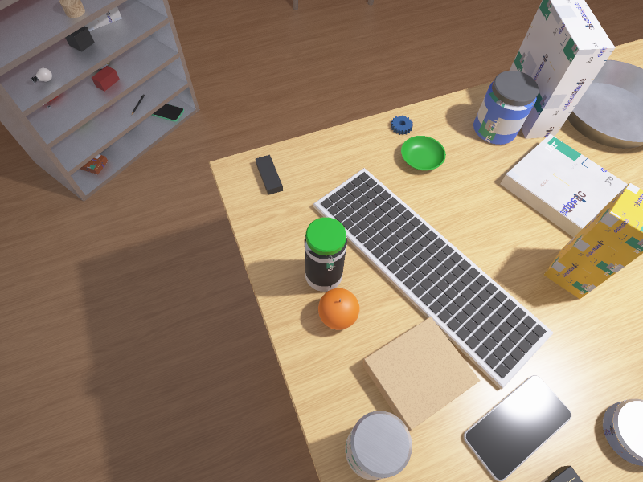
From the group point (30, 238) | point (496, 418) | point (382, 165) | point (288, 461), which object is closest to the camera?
point (496, 418)

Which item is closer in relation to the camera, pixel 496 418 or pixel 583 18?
pixel 496 418

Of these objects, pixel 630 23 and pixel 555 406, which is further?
pixel 630 23

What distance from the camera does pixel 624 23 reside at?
2.214 meters

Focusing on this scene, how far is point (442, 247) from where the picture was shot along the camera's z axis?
77.9 centimetres

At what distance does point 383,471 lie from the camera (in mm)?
520

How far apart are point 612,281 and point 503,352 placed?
0.837 feet

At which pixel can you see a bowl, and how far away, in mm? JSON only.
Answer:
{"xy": [423, 153], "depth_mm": 896}

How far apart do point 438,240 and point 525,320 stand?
18.8cm

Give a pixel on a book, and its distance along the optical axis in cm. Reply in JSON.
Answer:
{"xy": [563, 185], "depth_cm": 82.9}

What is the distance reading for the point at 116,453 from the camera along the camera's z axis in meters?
1.229

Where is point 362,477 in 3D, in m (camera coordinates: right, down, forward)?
(0.056, 0.319, 0.603)

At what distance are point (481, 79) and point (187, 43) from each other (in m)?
1.354

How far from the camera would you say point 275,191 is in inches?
33.11

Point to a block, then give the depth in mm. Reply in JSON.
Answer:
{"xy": [268, 174], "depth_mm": 846}

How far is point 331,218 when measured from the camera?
0.651m

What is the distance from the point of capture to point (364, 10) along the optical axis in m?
2.225

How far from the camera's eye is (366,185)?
837mm

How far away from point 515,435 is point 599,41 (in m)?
0.651

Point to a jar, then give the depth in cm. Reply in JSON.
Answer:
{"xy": [325, 253], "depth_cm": 63.0}

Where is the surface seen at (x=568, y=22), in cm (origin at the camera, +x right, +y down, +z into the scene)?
(42.7, -37.7, 77.3)
